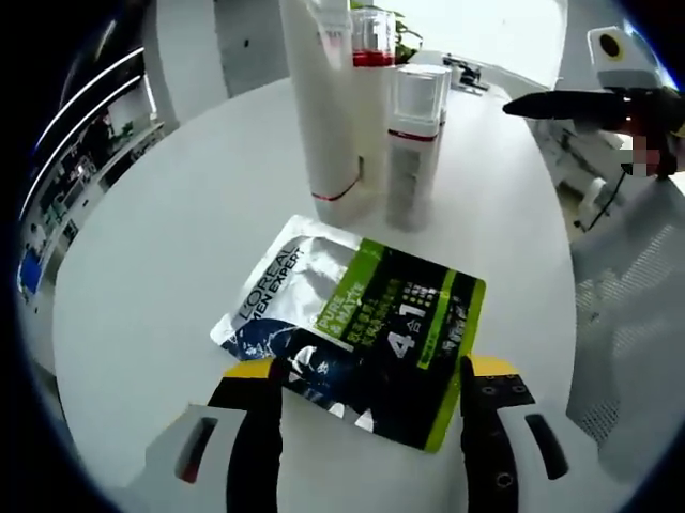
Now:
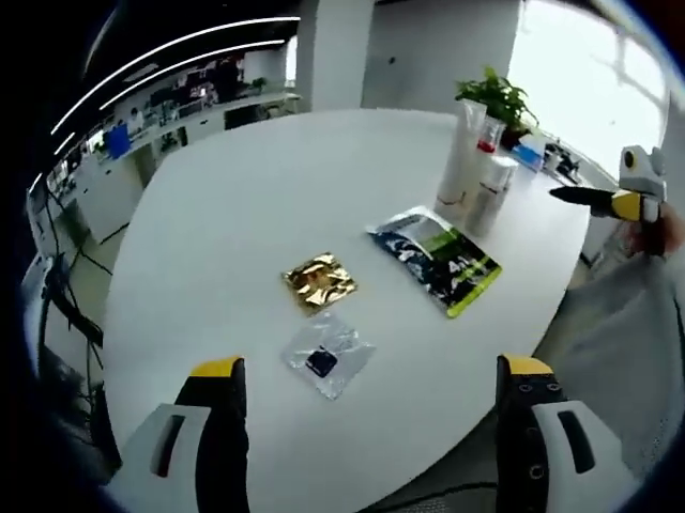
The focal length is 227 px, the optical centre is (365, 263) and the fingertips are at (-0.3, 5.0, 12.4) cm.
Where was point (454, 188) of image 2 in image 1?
[336, 165]
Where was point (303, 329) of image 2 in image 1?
out of view
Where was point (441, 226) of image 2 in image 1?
[343, 244]
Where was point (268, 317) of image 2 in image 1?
out of view
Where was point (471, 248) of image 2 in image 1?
[416, 269]
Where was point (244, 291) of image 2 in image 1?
out of view
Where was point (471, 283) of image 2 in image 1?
[450, 349]
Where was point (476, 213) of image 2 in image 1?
[399, 190]
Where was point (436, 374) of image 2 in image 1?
out of view
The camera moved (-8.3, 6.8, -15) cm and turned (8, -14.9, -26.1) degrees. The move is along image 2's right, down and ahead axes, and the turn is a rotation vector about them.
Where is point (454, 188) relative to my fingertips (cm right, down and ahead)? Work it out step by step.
Same point in image 1: (336, 165)
Lens distortion: too large to triangulate
Estimated depth ≈ 29.0 cm
Right of the camera ≈ 12.5 cm
Down from the camera ≈ -10.6 cm
From the fingertips = (right, down, depth) − fingertips = (12.5, -10.6, 29.0) − (-0.3, 5.0, 12.4) = (12.8, -15.6, 16.6) cm
Is that point where the fingertips would close? no
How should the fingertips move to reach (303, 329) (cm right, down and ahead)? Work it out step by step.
Same point in image 1: out of view, so can't triangulate
Estimated depth ≈ 20.0 cm
Right of the camera ≈ -5.8 cm
Down from the camera ≈ 6.2 cm
From the fingertips = (right, down, depth) − fingertips = (-5.8, 6.2, 20.0) − (-0.3, 5.0, 12.4) = (-5.5, 1.2, 7.6) cm
Is that point where the fingertips would close? no
